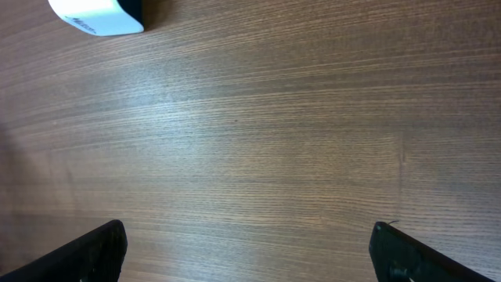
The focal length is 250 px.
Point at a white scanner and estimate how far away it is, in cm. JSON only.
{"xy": [105, 18], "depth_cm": 28.3}
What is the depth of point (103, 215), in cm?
37.1
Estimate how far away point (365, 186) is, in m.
0.26
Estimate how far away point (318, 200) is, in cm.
27.4
